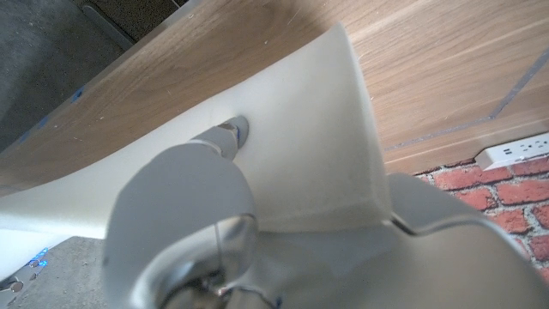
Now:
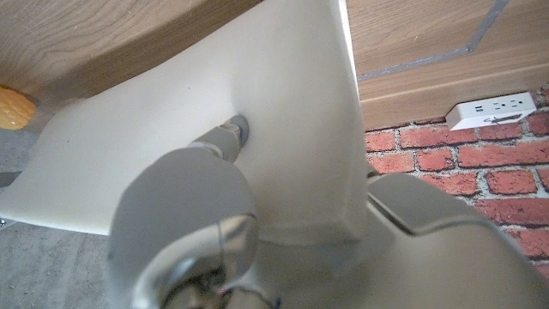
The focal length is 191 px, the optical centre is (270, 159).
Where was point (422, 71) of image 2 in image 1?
[451, 134]
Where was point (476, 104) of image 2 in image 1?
[503, 147]
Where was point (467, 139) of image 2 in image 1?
[502, 176]
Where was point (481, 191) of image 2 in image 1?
[533, 228]
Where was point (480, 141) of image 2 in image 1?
[516, 177]
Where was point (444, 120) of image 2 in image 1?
[474, 161]
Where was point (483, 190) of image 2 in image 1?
[535, 226]
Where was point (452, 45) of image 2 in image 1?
[477, 117]
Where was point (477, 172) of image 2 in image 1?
[523, 209]
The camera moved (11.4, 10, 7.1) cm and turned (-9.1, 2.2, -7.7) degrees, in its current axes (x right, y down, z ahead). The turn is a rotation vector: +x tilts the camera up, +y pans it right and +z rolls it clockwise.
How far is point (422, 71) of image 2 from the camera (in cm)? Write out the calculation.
Match in image 1: (451, 134)
Lens distortion: small, but non-square pixels can throw off triangulation
Depth ≈ 40.8 cm
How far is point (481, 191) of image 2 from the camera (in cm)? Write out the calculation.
Match in image 1: (533, 228)
Lens distortion: small, but non-square pixels can throw off triangulation
Depth ≈ 51.3 cm
